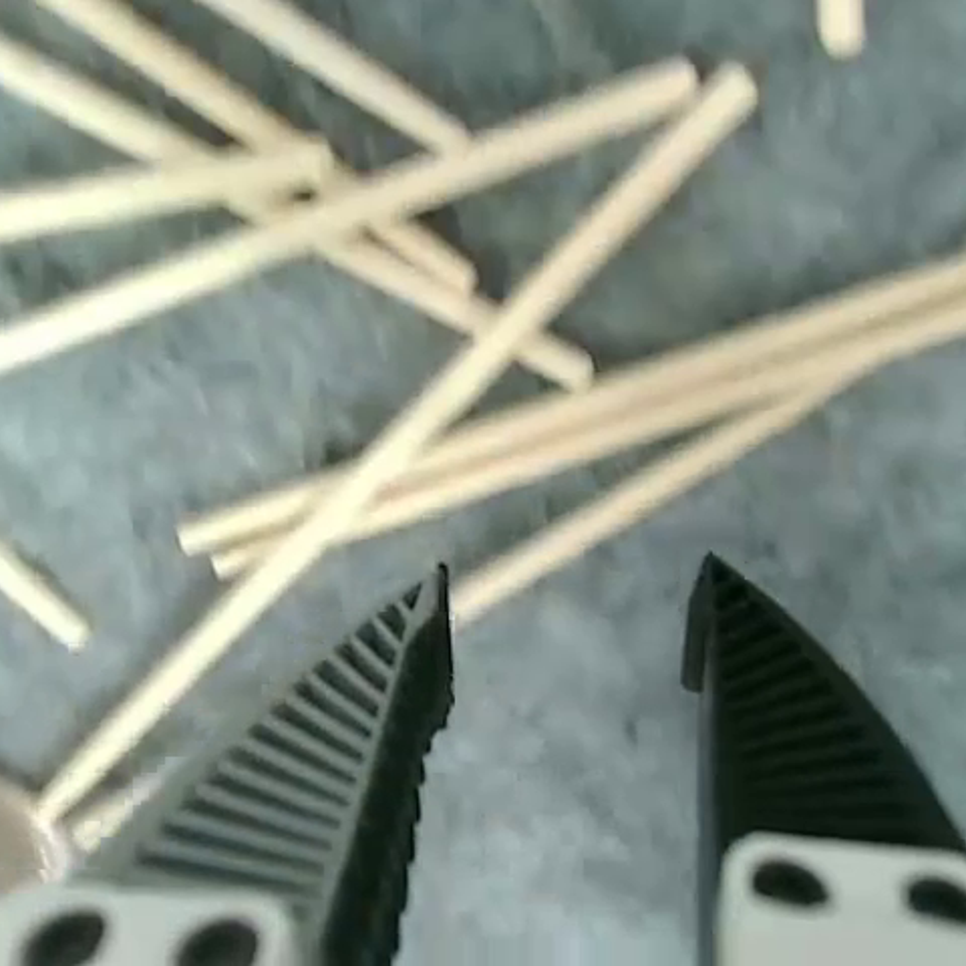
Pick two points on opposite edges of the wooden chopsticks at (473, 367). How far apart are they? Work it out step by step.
Physical size ≈ 20.4 cm
Edge pixels: (51, 815), (750, 74)
Size in pixels = √((750 − 51)² + (815 − 74)²) = 1019 px
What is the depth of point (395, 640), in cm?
11.2
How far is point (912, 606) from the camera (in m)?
0.184
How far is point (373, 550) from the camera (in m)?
0.177
